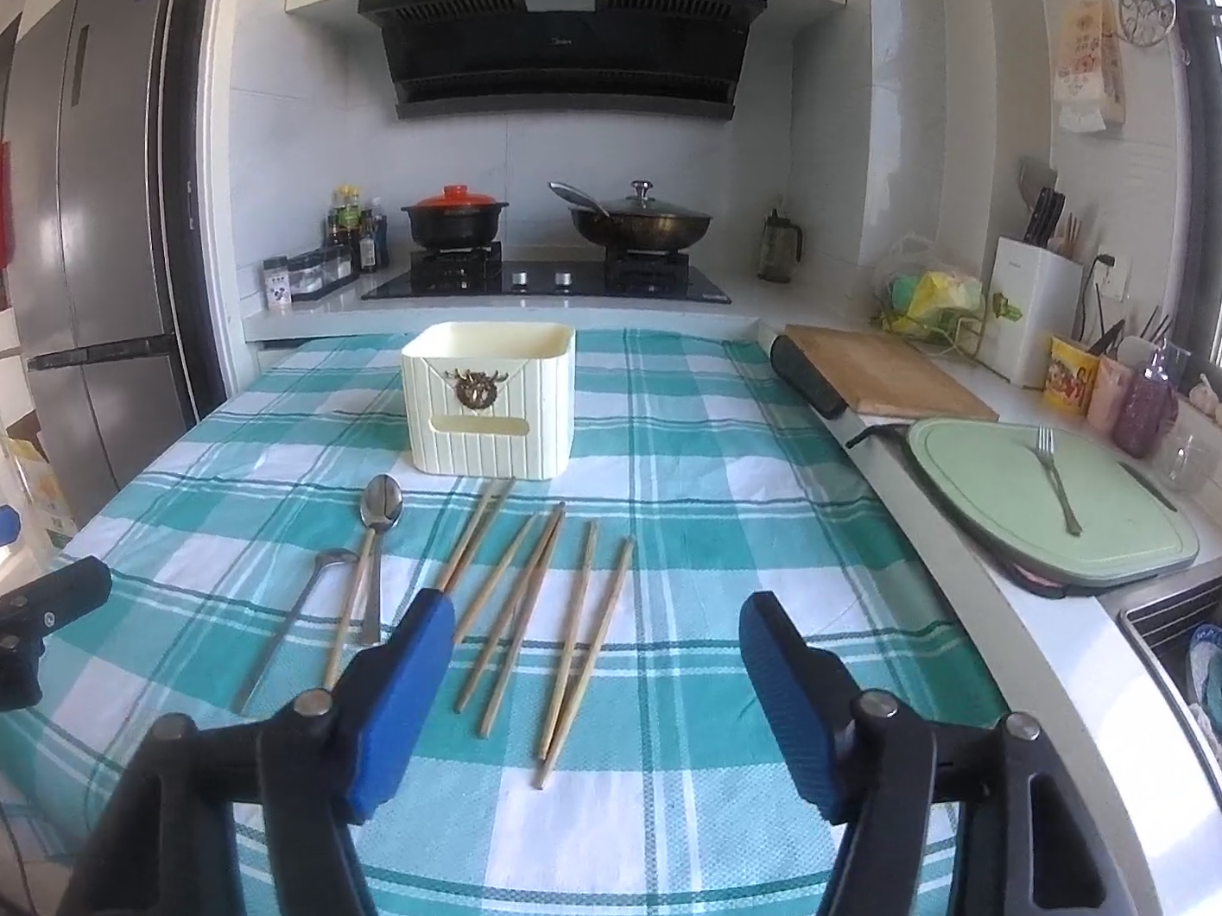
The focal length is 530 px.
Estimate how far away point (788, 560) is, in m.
0.420
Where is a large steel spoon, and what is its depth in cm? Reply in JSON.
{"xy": [377, 524], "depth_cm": 43.7}
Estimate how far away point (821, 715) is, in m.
0.071
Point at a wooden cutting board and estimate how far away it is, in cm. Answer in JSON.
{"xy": [879, 375], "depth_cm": 60.8}
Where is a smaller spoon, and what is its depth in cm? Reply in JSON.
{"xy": [287, 623], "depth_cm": 33.3}
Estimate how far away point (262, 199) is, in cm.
90.4
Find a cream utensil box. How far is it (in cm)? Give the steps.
Position in the image: (490, 400)
Endpoints: (405, 399), (573, 402)
Size in pixels = sqrt((573 - 405)**2 + (402 - 399)**2) = 168 px
Physical size ~ 16.4 cm
Depth = focal length * physical size / size in pixels = 530 * 16.4 / 168 = 51.7 cm
